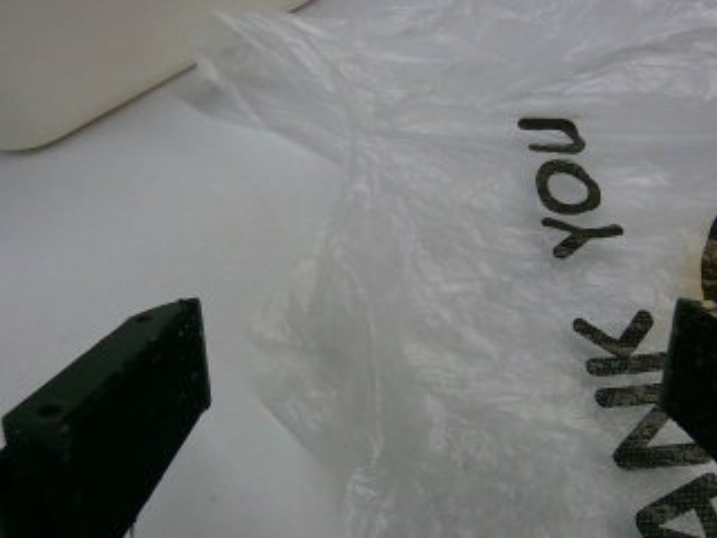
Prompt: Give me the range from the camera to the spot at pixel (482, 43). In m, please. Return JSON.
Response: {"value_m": 0.267}

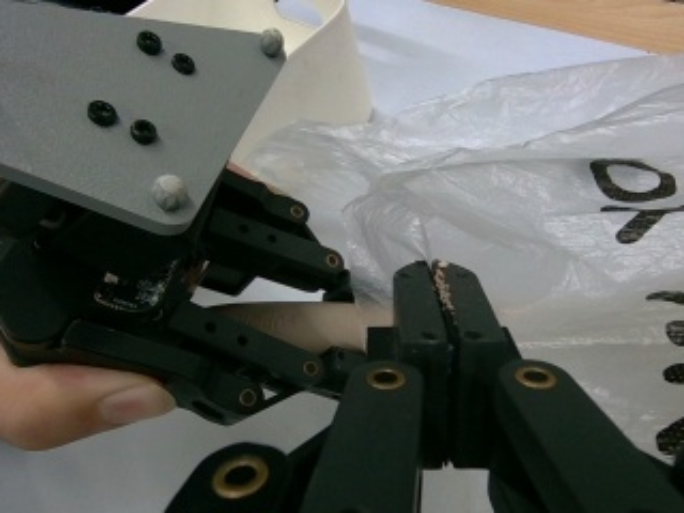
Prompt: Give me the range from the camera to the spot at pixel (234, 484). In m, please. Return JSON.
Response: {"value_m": 0.070}

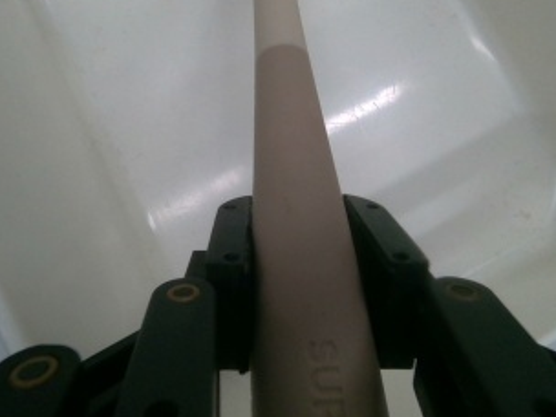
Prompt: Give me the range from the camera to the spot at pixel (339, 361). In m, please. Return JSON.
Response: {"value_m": 0.058}

